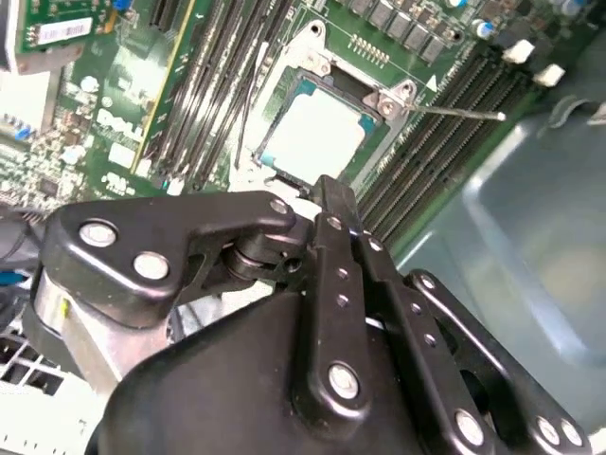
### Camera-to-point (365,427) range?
Roughly 6.4 centimeters.

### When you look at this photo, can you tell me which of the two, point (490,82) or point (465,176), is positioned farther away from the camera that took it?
The farther one is point (465,176).

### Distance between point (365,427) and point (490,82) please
About 18.8 centimeters apart.

